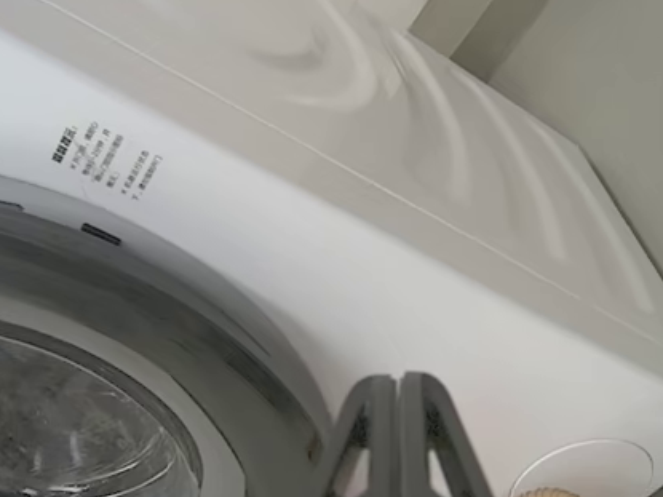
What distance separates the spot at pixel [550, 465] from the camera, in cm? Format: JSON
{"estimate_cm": 56.6}

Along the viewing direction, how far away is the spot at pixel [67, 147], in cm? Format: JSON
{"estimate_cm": 41.7}

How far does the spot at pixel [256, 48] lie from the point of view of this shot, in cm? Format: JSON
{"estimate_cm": 55.7}

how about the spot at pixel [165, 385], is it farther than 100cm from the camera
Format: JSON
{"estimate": false}

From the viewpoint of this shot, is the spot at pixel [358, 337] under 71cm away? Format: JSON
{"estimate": true}

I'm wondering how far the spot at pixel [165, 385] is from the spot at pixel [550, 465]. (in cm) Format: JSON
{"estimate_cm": 29.5}

